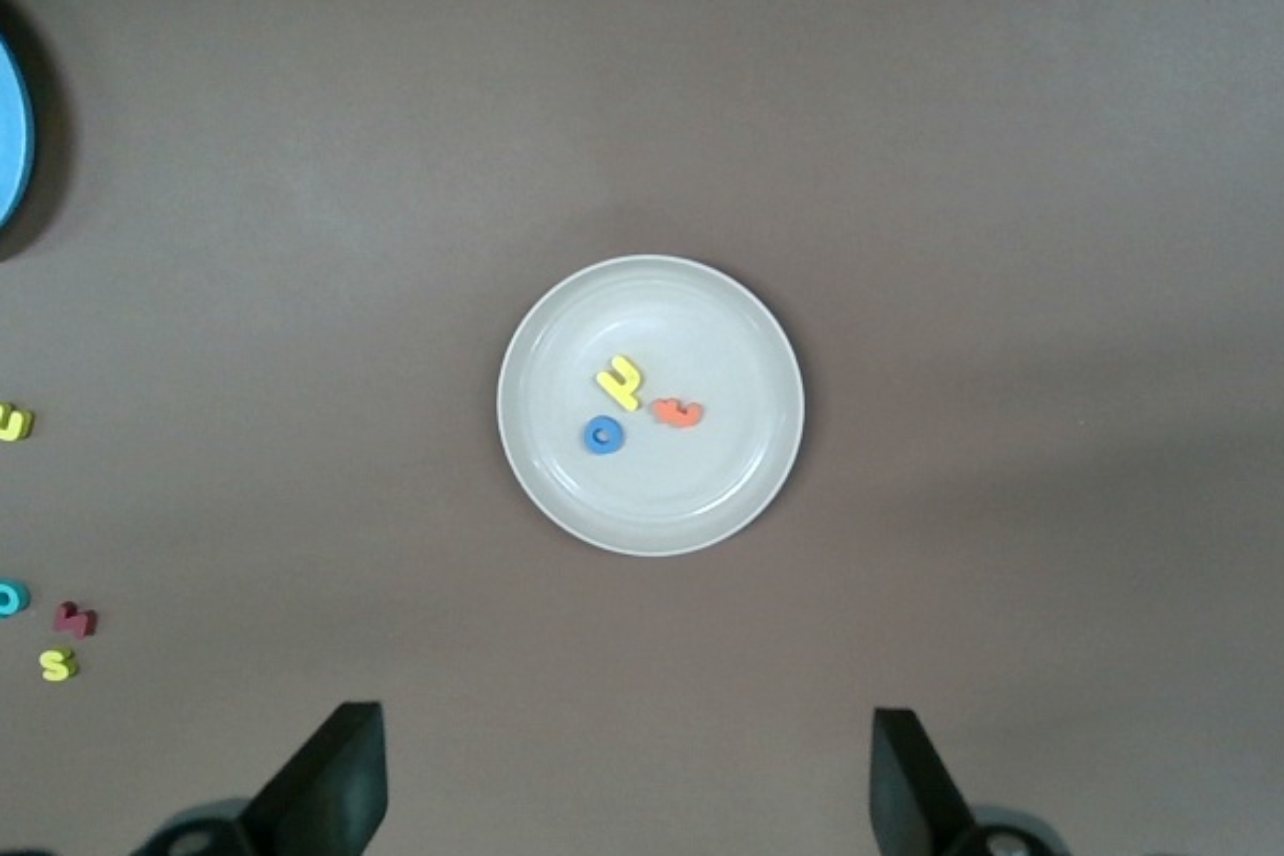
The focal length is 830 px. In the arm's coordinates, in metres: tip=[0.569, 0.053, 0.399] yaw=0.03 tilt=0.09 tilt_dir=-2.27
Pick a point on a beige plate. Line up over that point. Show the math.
Beige plate: at (739, 488)
Going straight down, the gripper lands at: (704, 405)
Gap right in the picture: about 0.023 m
Gap up in the picture: about -0.056 m
Picture right, in the arm's axes = (cos(yaw), sin(yaw)) = (cos(0.03), sin(0.03)) = (1.000, 0.030)
Picture up, in the arm's axes = (-sin(yaw), cos(yaw)) = (-0.030, 1.000)
Move = gap right * picture right + gap up * picture up = 0.023 * (1.000, 0.030) + (-0.056) * (-0.030, 1.000) = (0.025, -0.055) m
New position = tip + move = (0.569, 0.053) + (0.025, -0.055) = (0.594, -0.002) m
Length of the move = sqrt(0.025^2 + (-0.055)^2) = 0.060 m
Lined up already (within 0.02 m)? 0.060 >= 0.02, so no
